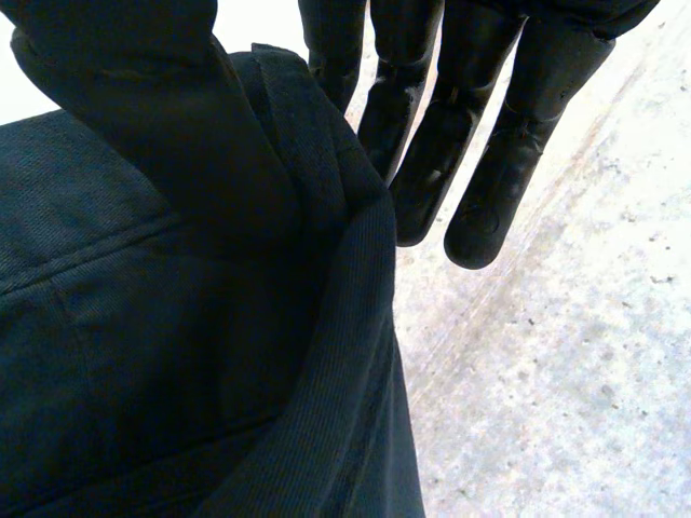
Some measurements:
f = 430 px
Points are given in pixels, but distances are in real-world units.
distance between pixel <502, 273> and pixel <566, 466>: 11 in
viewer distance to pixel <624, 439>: 21 in
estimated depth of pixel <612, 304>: 23 in
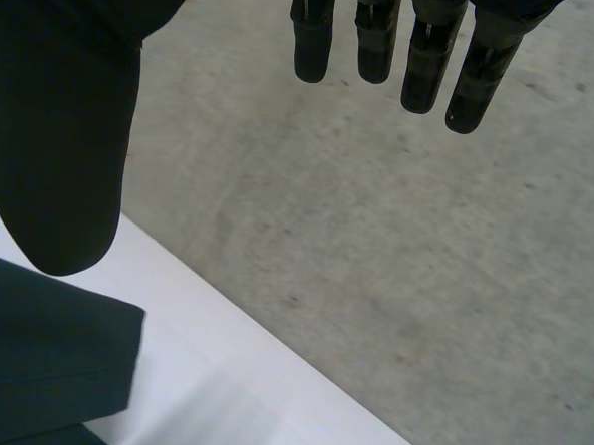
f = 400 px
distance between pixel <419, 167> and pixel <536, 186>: 7 in
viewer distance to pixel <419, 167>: 24 in
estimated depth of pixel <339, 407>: 25 in
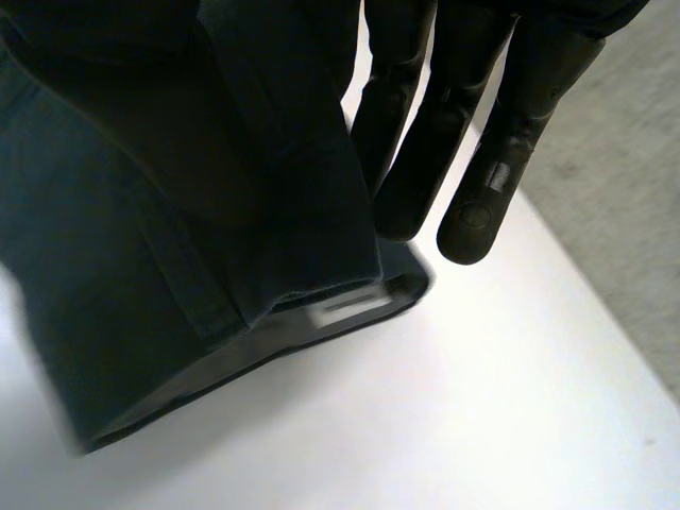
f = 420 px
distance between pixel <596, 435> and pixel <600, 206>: 13 in
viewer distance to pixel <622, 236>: 23 in
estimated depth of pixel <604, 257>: 24 in
